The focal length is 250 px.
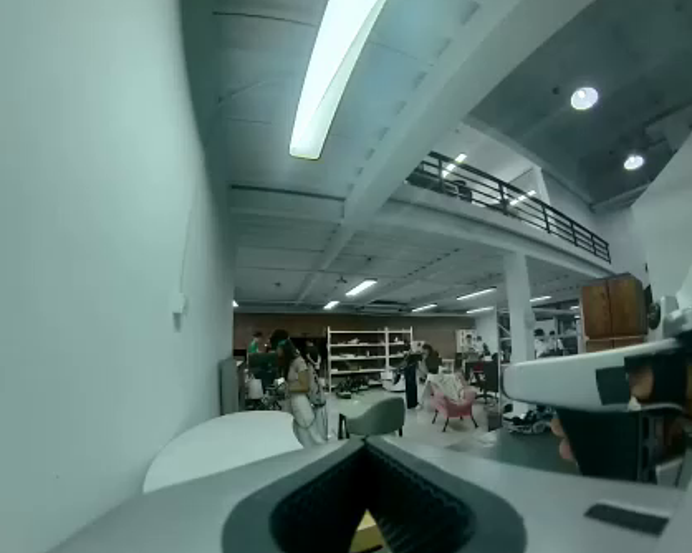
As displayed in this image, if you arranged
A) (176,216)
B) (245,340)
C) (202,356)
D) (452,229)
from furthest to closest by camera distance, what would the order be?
(245,340), (452,229), (202,356), (176,216)

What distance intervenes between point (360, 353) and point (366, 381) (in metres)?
0.67

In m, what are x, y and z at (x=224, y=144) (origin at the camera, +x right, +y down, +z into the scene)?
(-0.878, -0.973, 1.677)

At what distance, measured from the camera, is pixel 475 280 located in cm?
494.0

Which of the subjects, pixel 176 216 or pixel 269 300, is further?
pixel 269 300

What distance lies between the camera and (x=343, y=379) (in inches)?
204.97

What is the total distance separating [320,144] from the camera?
1327 millimetres

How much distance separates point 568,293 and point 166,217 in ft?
23.48

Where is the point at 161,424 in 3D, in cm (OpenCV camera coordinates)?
(-70.1, 52.3, 71.8)

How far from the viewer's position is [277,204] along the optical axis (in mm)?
2322

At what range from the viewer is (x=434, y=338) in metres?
5.76

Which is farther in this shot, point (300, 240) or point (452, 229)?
point (300, 240)

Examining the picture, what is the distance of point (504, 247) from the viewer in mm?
3069

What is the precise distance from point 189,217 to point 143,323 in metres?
0.64

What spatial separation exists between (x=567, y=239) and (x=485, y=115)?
2.91 metres

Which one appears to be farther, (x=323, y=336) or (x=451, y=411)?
(x=323, y=336)

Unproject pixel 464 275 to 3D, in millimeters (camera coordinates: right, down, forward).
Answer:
(2399, -61, 4806)

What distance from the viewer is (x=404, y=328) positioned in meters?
5.73

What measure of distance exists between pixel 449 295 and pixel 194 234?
5.09 metres

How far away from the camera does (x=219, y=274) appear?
200.3 centimetres

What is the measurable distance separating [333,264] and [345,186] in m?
2.15

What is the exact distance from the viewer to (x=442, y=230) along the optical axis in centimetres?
274.6

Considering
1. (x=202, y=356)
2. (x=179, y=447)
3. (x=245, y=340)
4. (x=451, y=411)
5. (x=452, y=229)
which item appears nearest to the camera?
(x=179, y=447)
